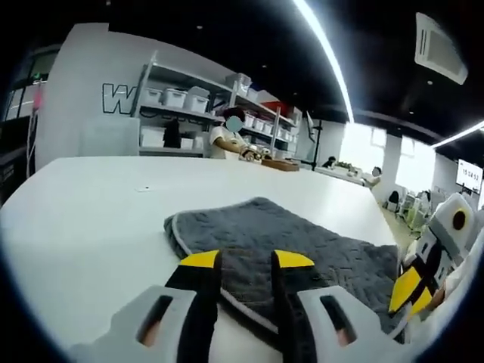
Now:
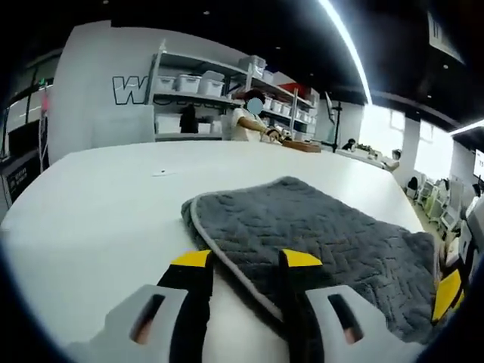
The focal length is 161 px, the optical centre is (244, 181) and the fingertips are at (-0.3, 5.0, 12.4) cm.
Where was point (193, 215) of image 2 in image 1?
[174, 229]
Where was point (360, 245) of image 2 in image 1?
[318, 257]
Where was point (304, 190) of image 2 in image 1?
[273, 210]
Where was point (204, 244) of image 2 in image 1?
[183, 253]
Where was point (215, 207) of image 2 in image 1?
[193, 223]
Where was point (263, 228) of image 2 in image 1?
[231, 241]
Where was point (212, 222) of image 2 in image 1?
[189, 235]
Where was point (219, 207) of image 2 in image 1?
[195, 223]
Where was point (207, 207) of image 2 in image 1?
[186, 223]
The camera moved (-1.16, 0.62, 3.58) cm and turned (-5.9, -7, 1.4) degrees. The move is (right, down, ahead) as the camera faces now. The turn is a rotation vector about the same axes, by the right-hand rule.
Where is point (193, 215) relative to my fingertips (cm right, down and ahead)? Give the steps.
Same point in image 1: (174, 229)
Lens distortion: small
With the camera's turn undone = (174, 229) rotated by (5.9, 7, -1.4) degrees = (199, 211)
Parallax in x = 199 - 193 = 6 px, too small to triangulate
Depth ≈ 17.0 cm
Right of the camera ≈ -5.7 cm
Down from the camera ≈ 3.7 cm
Offset = (right, down, depth) - fingertips = (-5.7, 3.7, 17.0) - (-0.3, 5.0, 12.4) = (-5.4, -1.3, 4.6) cm
Would closing now pinch that exact spot? no
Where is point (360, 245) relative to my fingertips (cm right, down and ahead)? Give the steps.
Same point in image 1: (318, 257)
Lens distortion: too large to triangulate
Depth ≈ 13.6 cm
Right of the camera ≈ 13.2 cm
Down from the camera ≈ 7.2 cm
Offset = (right, down, depth) - fingertips = (13.2, 7.2, 13.6) - (-0.3, 5.0, 12.4) = (13.5, 2.2, 1.2) cm
Would closing now pinch that exact spot? no
